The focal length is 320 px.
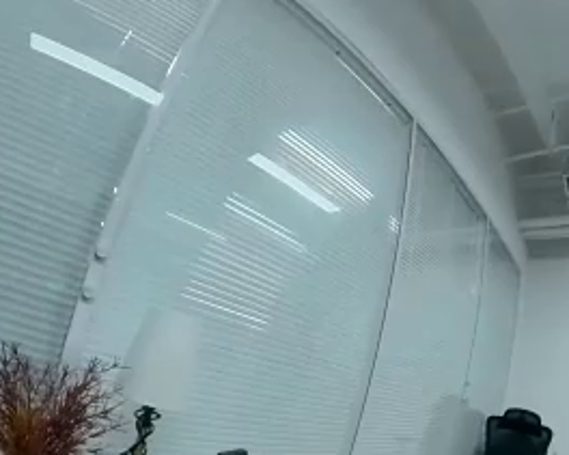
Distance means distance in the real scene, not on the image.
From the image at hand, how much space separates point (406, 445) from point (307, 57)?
178.3cm

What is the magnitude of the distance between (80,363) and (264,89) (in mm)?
961

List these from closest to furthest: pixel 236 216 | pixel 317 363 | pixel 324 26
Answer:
pixel 236 216 → pixel 317 363 → pixel 324 26

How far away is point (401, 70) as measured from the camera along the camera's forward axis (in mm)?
1692

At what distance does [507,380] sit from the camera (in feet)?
8.160

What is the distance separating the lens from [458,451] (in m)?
1.746

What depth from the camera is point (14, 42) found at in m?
0.607

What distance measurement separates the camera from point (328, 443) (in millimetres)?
1013

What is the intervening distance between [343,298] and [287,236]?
329mm

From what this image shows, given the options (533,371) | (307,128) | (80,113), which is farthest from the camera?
(533,371)

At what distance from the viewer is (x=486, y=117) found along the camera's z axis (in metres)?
2.539

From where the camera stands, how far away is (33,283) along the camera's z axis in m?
0.567

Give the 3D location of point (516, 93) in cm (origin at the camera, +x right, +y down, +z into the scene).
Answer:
(192.7, -120.0, 249.4)

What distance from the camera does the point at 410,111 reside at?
5.387 ft

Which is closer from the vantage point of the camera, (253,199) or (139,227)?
(139,227)

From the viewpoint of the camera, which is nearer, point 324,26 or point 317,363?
point 317,363

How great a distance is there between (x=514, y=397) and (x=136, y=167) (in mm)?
3352

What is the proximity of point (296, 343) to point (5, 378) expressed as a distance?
0.804 metres

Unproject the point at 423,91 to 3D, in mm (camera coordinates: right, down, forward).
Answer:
(783, -789, 1816)

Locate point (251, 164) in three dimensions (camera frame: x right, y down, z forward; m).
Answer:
(-0.097, -0.188, 0.984)

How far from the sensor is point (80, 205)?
0.664 m

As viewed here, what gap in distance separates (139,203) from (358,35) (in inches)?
51.90
